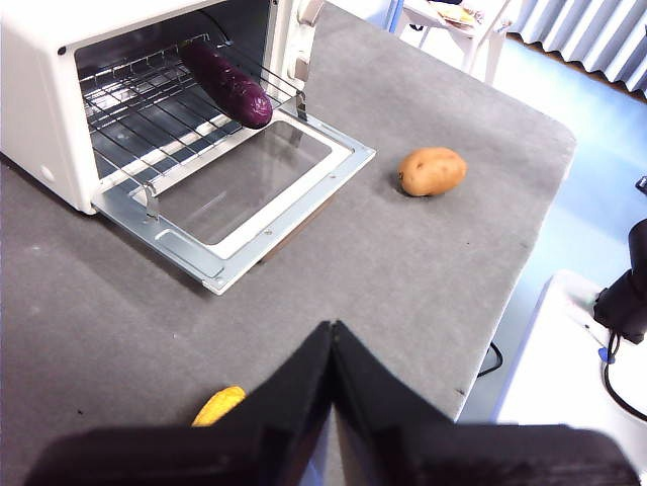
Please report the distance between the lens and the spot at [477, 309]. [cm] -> Maybe 50.9 centimetres.
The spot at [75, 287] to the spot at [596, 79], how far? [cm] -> Estimated: 337.5 centimetres.
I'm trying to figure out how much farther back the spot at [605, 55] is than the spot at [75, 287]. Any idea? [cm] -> Close to 241.1 centimetres.
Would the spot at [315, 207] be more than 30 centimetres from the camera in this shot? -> Yep.
